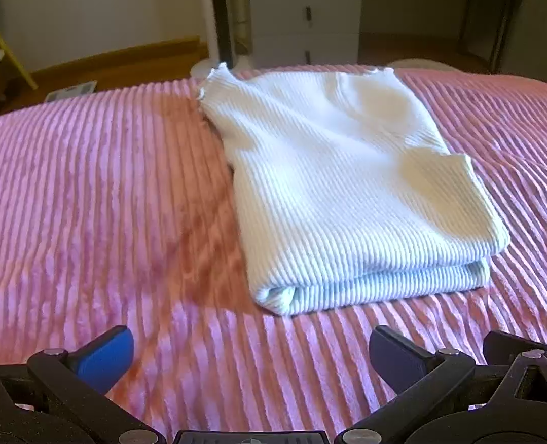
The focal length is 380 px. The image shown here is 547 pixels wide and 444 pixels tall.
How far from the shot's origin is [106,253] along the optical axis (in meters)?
0.26

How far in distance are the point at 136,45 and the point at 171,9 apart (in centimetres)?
25.5

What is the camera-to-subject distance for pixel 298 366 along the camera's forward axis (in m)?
0.21

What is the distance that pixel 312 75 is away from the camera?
0.37 metres

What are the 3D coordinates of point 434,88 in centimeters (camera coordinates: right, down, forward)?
(20.8, -17.2, 43.7)

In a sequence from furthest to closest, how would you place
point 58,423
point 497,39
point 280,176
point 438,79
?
point 497,39, point 438,79, point 280,176, point 58,423

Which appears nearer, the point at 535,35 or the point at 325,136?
the point at 325,136

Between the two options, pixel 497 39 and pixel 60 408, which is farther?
pixel 497 39

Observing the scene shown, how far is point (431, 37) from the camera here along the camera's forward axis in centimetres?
168.4

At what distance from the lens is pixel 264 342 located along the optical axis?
0.22m

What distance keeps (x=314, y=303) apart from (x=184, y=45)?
175.9 cm

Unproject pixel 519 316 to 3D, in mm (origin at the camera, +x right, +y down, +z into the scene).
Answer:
(179, 66, 227)

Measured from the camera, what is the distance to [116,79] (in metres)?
1.58

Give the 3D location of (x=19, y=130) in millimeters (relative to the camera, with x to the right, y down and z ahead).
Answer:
(-324, -122, 401)

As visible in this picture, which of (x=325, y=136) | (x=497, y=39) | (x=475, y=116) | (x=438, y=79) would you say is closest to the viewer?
(x=325, y=136)

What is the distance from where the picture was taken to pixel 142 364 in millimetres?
204

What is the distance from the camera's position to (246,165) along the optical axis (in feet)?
0.85

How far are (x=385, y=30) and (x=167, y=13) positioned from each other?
1.05 m

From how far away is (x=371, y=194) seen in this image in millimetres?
243

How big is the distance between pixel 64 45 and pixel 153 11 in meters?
0.50

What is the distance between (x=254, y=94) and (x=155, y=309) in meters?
0.21

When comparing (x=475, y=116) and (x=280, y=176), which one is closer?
(x=280, y=176)

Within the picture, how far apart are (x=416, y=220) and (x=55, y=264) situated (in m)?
0.26
